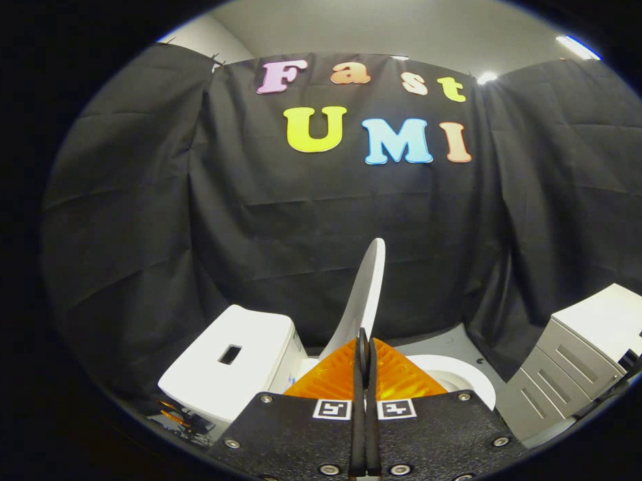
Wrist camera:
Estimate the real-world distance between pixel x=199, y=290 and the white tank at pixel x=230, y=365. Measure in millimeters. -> 779mm.
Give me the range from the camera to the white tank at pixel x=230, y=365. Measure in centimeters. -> 31.2cm.
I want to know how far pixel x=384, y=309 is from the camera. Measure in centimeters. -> 109.2cm.
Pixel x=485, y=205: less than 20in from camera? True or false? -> False.
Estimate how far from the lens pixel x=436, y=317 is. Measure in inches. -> 44.0in.
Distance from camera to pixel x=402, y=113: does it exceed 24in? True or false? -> True.
